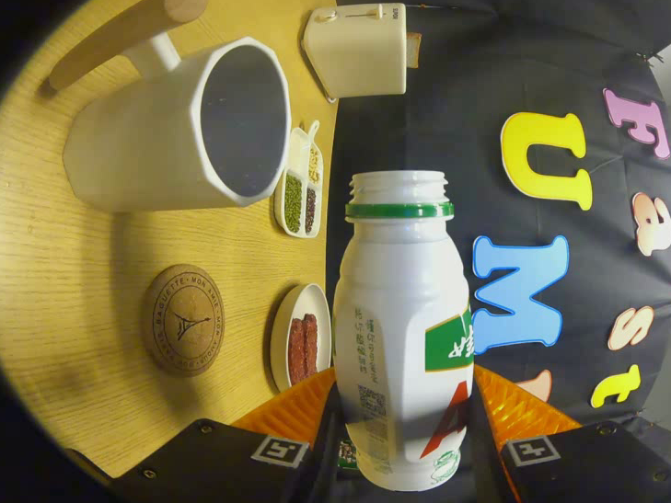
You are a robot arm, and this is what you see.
What distance separates the cream box-shaped appliance at pixel (359, 49) from the round cork coaster at pixel (183, 319)? Use centimetres. Round it. Answer: 49 centimetres
i need the depth for the round cork coaster at pixel (183, 319)
Use centimetres. Round it. Answer: 21 centimetres
How far are the big white cup at pixel (183, 133) and the white plastic bottle at pixel (403, 322) from each other? Use centimetres. Round it. Answer: 10 centimetres
how far away is the big white cup at pixel (183, 133) from the camera in this shot
Use centimetres. Round it. Answer: 8 centimetres
